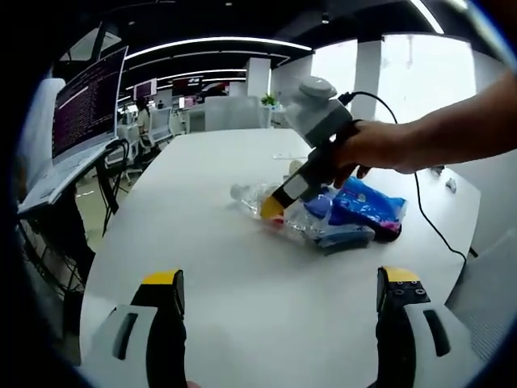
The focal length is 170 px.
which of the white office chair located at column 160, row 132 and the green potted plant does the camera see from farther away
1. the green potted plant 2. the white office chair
1. the green potted plant
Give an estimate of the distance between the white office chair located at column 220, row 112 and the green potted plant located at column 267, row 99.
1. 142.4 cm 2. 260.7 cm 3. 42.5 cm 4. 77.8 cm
2. 260.7 cm
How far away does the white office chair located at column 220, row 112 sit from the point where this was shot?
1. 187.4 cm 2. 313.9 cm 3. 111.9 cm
3. 111.9 cm
